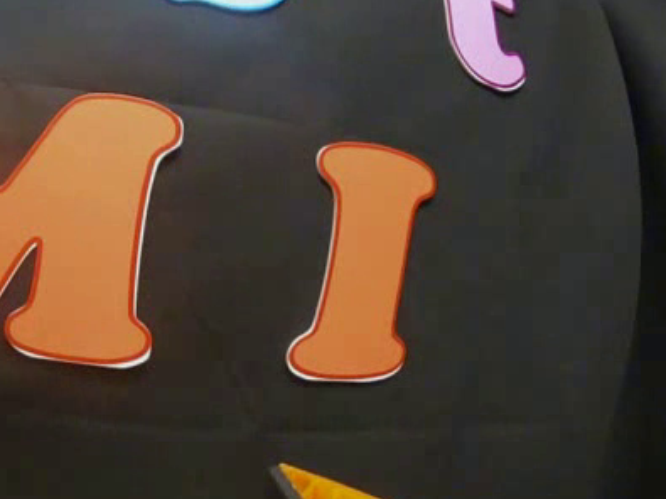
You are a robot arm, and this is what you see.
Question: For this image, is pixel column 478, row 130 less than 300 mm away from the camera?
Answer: Nope.

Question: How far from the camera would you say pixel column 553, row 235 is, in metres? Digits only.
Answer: 0.778

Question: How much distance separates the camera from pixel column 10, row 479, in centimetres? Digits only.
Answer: 47.6

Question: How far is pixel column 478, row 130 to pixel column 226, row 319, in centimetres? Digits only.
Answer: 43.9

